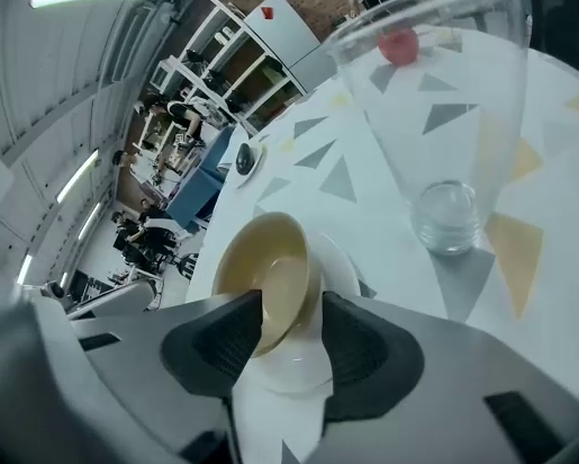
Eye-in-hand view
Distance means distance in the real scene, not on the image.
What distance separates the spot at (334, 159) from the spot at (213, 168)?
Approximately 1084 mm

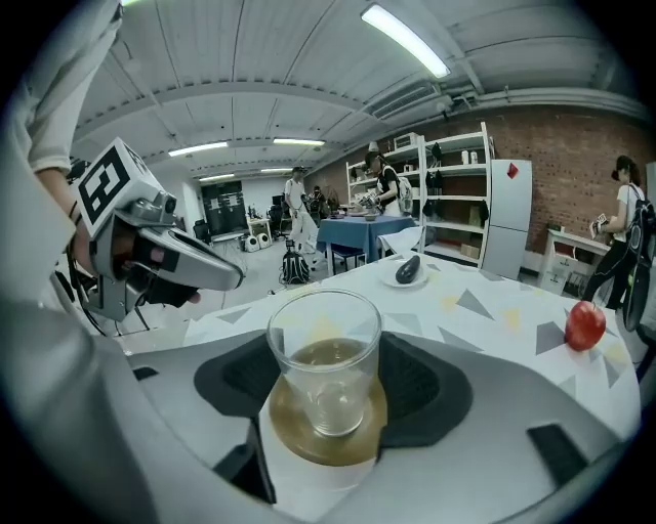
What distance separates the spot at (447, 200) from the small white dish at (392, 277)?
Approximately 2857 mm

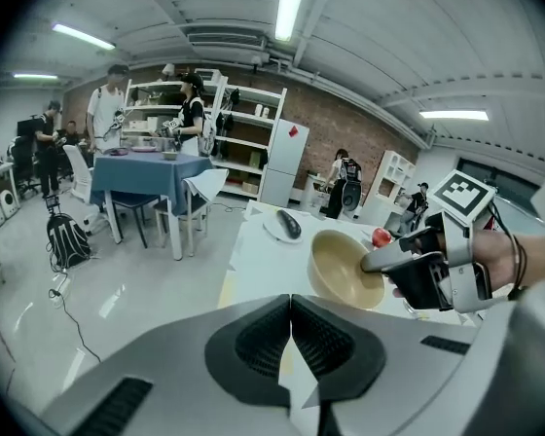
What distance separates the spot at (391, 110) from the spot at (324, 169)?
Approximately 2175 mm

